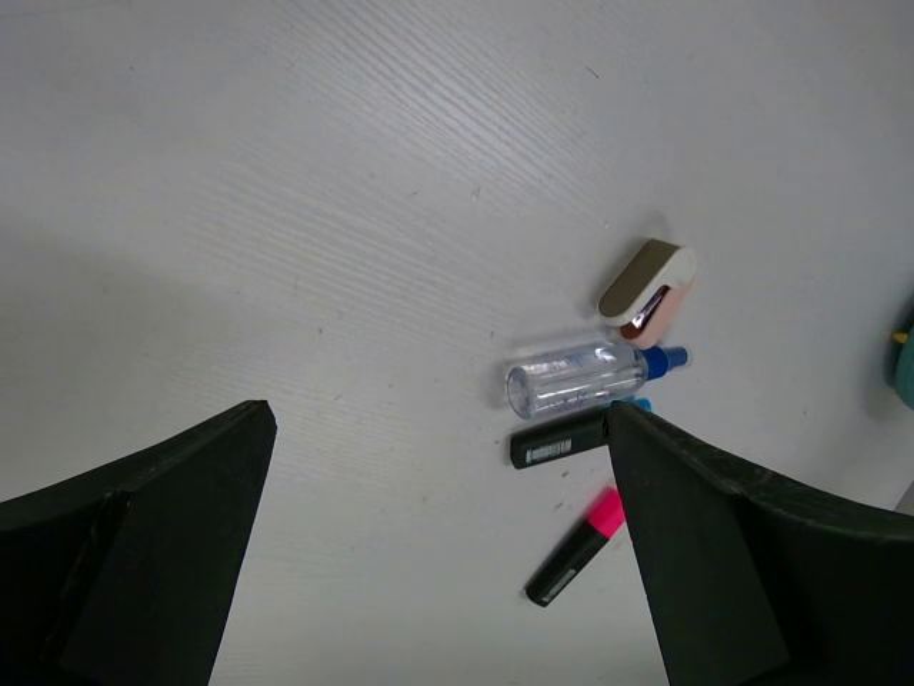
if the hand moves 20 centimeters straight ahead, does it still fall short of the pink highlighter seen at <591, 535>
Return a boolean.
False
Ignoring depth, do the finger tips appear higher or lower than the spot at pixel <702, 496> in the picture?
Higher
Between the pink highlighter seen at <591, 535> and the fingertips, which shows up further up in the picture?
The fingertips
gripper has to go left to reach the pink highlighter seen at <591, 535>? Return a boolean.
False
